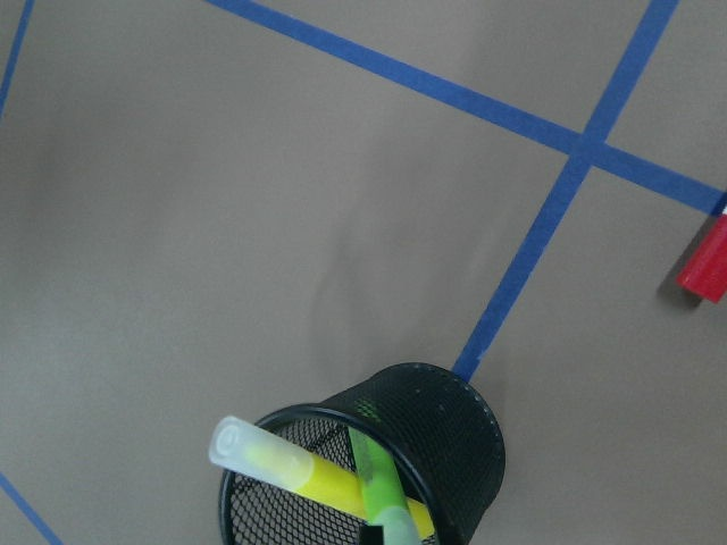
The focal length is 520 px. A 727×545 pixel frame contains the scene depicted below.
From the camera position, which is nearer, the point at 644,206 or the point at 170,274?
the point at 644,206

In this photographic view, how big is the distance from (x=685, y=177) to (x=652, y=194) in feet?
0.04

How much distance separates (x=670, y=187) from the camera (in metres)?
0.21

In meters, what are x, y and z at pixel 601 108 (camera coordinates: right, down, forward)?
(0.100, -0.069, 0.221)

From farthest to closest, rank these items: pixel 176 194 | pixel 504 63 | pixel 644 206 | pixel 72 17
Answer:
pixel 72 17 > pixel 176 194 > pixel 504 63 > pixel 644 206

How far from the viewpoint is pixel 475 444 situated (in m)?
0.22

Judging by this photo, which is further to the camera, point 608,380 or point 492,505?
point 492,505

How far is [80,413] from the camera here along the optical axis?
1.213 ft

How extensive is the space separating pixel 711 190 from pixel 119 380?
350mm

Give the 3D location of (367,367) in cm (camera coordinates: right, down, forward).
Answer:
(0.2, 5.0, 27.2)

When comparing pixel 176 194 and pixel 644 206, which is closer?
pixel 644 206

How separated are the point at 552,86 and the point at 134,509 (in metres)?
0.36

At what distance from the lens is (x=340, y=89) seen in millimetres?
274

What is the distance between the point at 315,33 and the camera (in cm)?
27.9

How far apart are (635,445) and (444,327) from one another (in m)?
0.09

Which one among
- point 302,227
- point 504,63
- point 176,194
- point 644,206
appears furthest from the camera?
point 176,194

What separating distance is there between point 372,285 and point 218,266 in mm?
101

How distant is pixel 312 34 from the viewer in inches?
11.03

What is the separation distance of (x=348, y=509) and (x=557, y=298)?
0.12 m

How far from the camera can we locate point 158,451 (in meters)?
0.34

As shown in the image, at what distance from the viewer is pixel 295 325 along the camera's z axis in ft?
0.95

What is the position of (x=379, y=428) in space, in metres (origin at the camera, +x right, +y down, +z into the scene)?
(0.006, 0.054, 0.180)

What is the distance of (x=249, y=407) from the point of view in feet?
1.00
